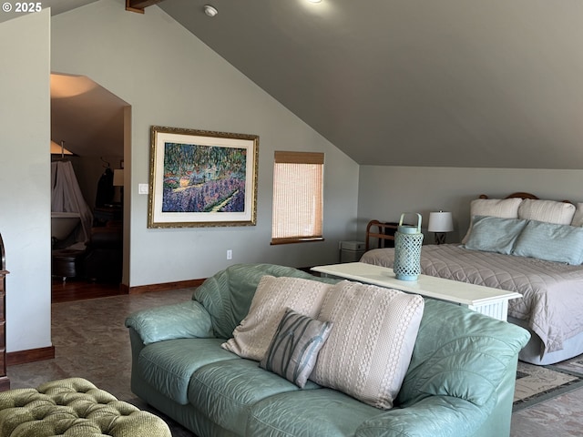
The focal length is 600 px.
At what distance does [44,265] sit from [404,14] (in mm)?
3460

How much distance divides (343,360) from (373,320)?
224 mm

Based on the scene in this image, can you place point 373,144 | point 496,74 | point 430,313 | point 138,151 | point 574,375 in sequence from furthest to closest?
point 373,144, point 138,151, point 496,74, point 574,375, point 430,313

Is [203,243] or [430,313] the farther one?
[203,243]

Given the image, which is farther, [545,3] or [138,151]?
[138,151]

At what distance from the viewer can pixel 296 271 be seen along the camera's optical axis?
374cm

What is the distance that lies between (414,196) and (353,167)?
45.6 inches

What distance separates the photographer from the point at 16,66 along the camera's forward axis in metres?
4.16

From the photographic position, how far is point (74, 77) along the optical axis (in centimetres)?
640

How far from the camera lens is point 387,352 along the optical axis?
2625 millimetres

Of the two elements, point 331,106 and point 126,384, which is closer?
point 126,384

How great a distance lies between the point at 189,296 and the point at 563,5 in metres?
4.52

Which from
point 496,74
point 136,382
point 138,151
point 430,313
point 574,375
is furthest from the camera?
point 138,151

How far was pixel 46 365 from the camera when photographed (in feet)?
14.1

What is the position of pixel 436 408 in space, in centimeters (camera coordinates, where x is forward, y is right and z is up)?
(226, 55, -72)

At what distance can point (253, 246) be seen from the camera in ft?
25.3

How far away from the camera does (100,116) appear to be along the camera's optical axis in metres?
7.27

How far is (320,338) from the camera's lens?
9.23ft

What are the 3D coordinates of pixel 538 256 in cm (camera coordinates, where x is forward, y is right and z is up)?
(551, 227, -35)

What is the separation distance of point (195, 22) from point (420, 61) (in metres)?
2.65

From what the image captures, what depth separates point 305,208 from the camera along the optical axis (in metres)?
8.27

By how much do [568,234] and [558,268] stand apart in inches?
21.2

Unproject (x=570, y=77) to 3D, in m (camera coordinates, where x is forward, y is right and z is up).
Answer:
(4.87, 2.26, 1.14)
